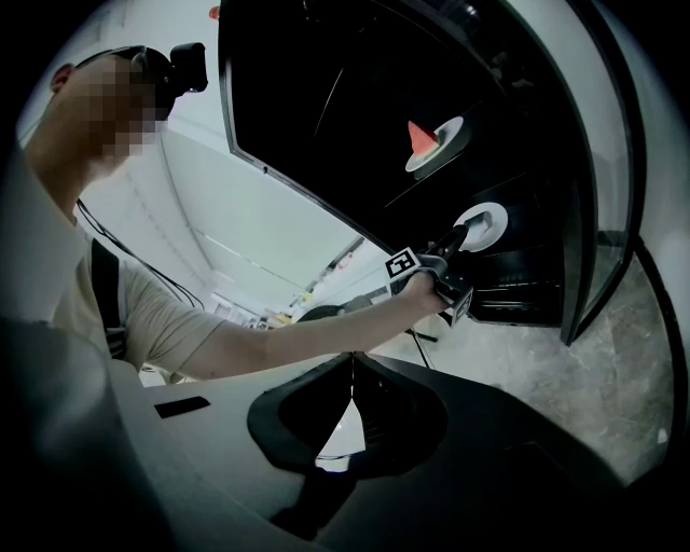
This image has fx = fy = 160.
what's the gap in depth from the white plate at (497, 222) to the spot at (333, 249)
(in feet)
~3.7 ft.
